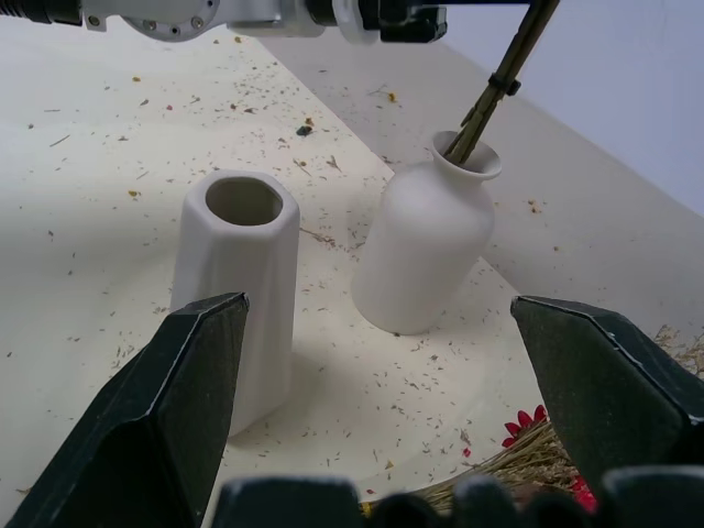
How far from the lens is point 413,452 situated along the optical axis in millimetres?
267

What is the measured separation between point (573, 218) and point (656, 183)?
9.18 inches

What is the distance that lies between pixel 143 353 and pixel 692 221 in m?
0.727

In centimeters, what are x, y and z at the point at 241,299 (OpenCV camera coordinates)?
(-2.6, 0.9, 10.8)

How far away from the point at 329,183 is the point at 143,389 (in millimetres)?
382

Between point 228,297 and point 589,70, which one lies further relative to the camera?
point 589,70

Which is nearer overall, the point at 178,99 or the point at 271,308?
the point at 271,308

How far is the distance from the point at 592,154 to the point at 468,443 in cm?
55.5

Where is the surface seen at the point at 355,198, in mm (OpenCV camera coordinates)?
(10, -62, 425)

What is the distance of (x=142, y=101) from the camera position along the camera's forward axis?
44.6cm

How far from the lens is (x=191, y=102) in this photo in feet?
1.534

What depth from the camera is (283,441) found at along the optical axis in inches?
9.92

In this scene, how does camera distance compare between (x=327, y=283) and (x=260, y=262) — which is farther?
(x=327, y=283)

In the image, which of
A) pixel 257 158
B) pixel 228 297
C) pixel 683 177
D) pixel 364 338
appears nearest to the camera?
pixel 228 297

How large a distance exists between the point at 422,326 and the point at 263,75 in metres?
0.400

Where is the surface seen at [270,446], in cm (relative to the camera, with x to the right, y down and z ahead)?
(-4.4, 10.6, 24.8)

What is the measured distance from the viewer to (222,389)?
84 millimetres

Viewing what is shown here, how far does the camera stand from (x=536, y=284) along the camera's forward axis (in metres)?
0.405

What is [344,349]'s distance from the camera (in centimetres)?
30.7

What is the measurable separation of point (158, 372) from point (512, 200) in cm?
49.3

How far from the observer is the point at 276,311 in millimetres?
190

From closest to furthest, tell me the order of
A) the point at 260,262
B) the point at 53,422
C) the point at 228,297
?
the point at 228,297 < the point at 260,262 < the point at 53,422

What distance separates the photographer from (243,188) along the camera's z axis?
180mm
